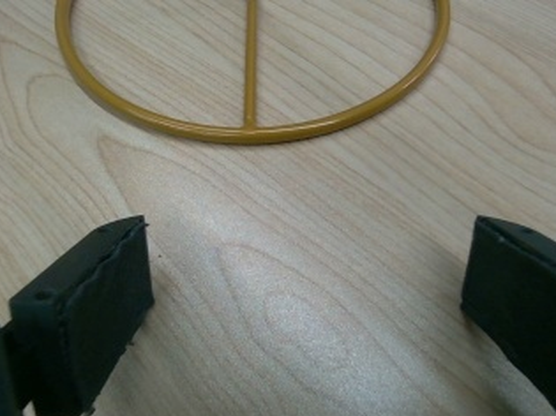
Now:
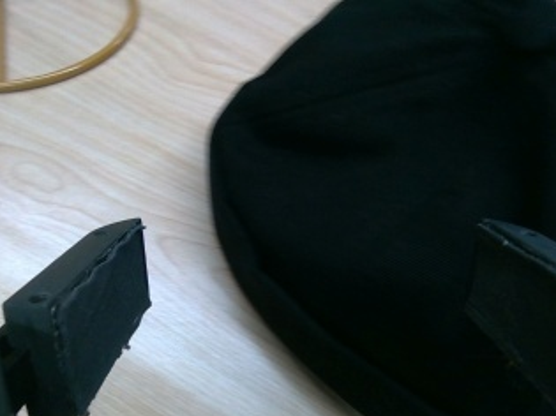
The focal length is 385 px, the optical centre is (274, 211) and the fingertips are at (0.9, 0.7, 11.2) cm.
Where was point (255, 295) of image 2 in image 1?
out of view
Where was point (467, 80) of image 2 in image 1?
out of view
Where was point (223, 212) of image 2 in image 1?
out of view
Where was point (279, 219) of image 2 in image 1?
out of view
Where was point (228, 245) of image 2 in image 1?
out of view
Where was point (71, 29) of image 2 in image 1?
[349, 37]
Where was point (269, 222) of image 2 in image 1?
out of view
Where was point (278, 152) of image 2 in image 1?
out of view
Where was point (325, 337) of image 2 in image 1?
out of view
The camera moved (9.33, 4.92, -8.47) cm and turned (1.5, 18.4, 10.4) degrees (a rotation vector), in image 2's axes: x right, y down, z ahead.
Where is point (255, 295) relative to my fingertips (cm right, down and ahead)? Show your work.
Match in image 1: out of view, so can't triangulate
Depth ≈ 16.0 cm
Right of the camera = (x - centre x) · depth / focal length = (255 - 274) · 16.0 / 385 = -0.8 cm
Down from the camera = (y - centre y) · depth / focal length = (295 - 211) · 16.0 / 385 = 3.5 cm
From the fingertips = (right, down, depth) - fingertips = (-0.8, 3.5, 16.0) - (0.9, 0.7, 11.2) = (-1.7, 2.8, 4.8) cm
If I closed now, would that point be between the fingertips? no
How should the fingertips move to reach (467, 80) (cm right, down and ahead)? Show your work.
Match in image 1: out of view, so can't triangulate
Depth ≈ 14.4 cm
Right of the camera = (x - centre x) · depth / focal length = (467 - 274) · 14.4 / 385 = 7.2 cm
Down from the camera = (y - centre y) · depth / focal length = (80 - 211) · 14.4 / 385 = -4.9 cm
From the fingertips = (right, down, depth) - fingertips = (7.2, -4.9, 14.4) - (0.9, 0.7, 11.2) = (6.3, -5.6, 3.2) cm
If I closed now, would that point be between the fingertips? no
